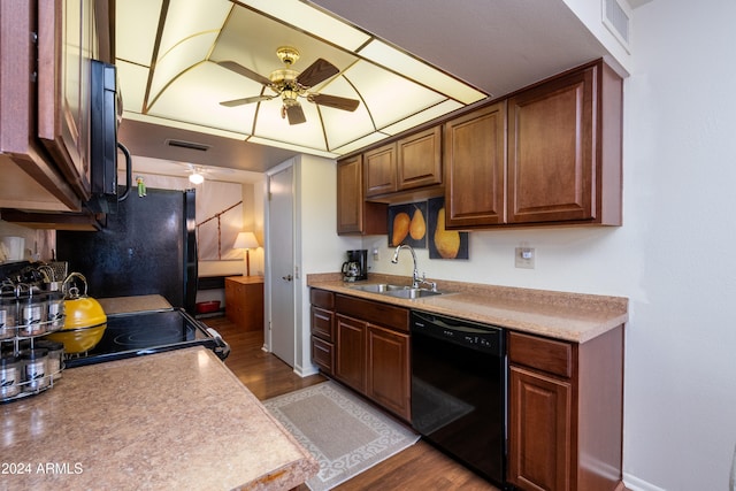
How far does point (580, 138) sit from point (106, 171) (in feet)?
6.21

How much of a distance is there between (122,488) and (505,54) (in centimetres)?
192

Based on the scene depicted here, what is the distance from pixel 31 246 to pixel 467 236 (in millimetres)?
2591

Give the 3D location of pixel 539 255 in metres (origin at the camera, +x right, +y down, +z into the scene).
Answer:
(1.08, 0.07, 2.08)

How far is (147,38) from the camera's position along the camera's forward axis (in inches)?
66.2

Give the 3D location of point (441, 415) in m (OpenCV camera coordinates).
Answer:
(0.43, 1.00, 1.94)

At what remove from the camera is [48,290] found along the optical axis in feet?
3.25

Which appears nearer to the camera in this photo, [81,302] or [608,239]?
[81,302]

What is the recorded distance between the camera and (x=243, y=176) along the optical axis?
18.2 ft

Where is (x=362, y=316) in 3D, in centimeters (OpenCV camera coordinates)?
(-4, 55, 254)

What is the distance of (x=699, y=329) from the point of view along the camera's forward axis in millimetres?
1518

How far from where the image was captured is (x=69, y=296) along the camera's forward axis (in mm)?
1431

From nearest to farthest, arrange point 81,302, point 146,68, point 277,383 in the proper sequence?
1. point 81,302
2. point 146,68
3. point 277,383

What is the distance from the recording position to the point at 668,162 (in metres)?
1.60

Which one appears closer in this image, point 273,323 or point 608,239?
point 608,239

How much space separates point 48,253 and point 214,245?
3.69 metres

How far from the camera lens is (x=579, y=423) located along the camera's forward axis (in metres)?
1.37

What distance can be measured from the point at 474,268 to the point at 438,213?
554 mm

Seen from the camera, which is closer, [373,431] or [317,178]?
[373,431]

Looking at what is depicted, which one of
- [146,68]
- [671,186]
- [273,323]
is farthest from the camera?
[273,323]

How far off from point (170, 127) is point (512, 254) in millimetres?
2529

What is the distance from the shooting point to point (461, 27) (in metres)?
1.35

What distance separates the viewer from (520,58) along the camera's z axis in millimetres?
1559
